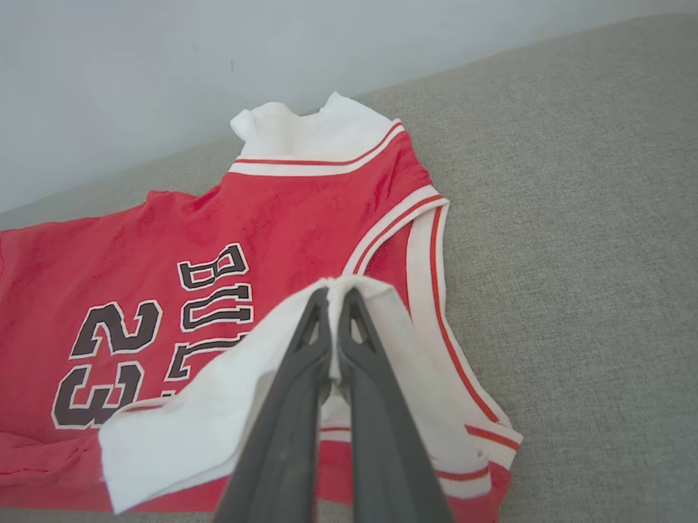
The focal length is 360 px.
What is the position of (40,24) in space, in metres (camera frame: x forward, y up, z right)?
(0.406, 0.290, -0.376)

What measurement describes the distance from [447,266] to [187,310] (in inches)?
7.01

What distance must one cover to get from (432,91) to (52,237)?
1.252ft

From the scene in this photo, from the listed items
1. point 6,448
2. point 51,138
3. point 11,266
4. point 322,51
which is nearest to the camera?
point 6,448

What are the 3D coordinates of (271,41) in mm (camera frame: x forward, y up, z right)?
(445, 281, -98)

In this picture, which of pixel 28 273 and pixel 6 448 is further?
pixel 28 273

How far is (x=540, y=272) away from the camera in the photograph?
20.2 cm

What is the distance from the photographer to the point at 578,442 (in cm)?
16.0

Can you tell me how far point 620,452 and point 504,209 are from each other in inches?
5.58

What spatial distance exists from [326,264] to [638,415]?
179mm

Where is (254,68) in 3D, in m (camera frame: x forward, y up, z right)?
(0.474, 0.260, -0.128)

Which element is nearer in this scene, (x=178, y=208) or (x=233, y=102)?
(x=178, y=208)

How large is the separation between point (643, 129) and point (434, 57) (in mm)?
310

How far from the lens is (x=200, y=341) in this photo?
0.23 metres

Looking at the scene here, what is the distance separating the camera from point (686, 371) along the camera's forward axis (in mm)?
164

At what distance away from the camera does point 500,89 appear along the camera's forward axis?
30.2 cm

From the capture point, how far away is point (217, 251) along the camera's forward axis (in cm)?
26.7

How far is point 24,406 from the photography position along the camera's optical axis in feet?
0.81

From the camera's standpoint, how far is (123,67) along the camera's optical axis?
18.09 inches

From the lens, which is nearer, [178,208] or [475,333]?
[475,333]

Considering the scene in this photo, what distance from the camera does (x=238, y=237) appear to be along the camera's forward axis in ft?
0.85

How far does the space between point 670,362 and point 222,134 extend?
1.905ft

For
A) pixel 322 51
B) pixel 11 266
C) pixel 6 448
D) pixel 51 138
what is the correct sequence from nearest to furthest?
pixel 6 448 → pixel 11 266 → pixel 322 51 → pixel 51 138
